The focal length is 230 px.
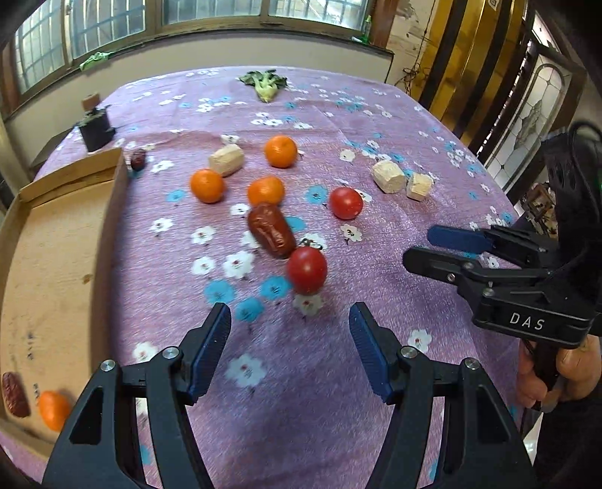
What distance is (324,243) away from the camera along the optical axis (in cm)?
19.7

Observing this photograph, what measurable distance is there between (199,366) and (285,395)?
0.265 feet

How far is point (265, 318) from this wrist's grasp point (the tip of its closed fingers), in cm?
3.3

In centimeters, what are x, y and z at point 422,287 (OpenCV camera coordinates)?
(12.0, 3.7, 18.3)

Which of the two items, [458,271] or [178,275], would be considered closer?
[458,271]

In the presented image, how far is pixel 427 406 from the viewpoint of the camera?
0.153ft

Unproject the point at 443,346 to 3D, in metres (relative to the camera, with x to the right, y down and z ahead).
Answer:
(0.131, 0.085, 0.152)

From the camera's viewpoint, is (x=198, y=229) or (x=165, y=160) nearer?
(x=198, y=229)

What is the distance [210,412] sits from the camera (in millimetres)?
113

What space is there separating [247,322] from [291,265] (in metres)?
0.05

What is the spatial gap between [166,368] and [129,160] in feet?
0.94

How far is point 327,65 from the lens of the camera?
40.13 inches

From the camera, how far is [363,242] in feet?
0.67

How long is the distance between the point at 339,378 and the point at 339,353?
1.8 cm

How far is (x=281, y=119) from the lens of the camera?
31.8cm

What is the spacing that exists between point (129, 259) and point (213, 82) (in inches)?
18.43

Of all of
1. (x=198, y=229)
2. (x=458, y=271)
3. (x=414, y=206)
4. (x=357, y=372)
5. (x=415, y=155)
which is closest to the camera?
(x=458, y=271)

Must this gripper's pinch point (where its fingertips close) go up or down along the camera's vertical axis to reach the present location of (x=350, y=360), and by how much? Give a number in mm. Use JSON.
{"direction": "down", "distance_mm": 45}

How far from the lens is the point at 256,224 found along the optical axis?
0.569 feet

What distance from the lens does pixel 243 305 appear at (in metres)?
0.16

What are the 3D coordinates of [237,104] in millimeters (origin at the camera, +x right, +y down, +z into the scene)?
(-90, -249, 344)

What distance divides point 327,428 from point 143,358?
132mm

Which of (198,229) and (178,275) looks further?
(198,229)

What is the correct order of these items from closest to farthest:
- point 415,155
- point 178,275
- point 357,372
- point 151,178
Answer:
point 357,372 → point 178,275 → point 151,178 → point 415,155

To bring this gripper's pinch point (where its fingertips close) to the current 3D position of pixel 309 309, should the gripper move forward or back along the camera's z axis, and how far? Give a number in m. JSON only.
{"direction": "forward", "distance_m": 0.032}

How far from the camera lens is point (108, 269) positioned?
0.475ft

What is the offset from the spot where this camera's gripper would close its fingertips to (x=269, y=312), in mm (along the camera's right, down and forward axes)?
(-14, 11, 27)
